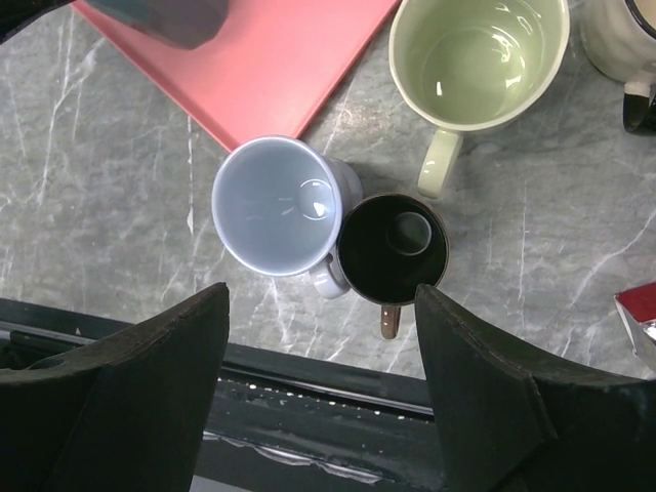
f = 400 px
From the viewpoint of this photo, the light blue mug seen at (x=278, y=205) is 297 millimetres away.
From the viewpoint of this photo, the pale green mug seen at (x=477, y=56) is 278 millimetres away.
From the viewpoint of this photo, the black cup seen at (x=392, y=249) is 314 millimetres away.
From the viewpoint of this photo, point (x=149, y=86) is 368 millimetres away.
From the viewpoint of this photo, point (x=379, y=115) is 309 millimetres away.
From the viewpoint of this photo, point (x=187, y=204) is 376 millimetres away.
